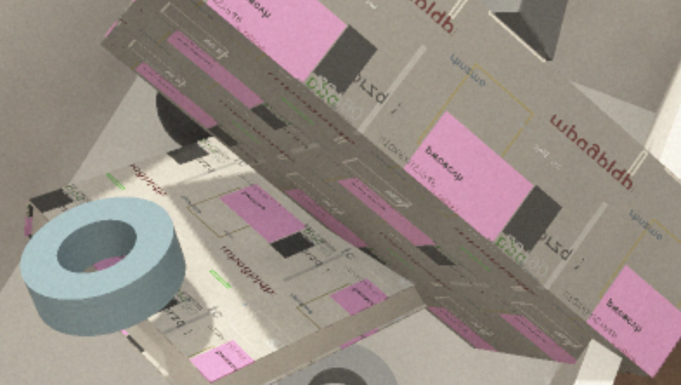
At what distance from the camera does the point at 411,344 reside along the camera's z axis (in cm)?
71.7

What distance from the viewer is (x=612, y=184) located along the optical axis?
1.553 feet

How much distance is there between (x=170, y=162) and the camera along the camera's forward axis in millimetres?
631

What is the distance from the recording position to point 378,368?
0.688 m

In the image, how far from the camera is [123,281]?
0.519 meters

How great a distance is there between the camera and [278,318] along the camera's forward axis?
56.2 centimetres

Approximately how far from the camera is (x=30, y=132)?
67.6cm

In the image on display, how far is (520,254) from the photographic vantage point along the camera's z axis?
46.3cm
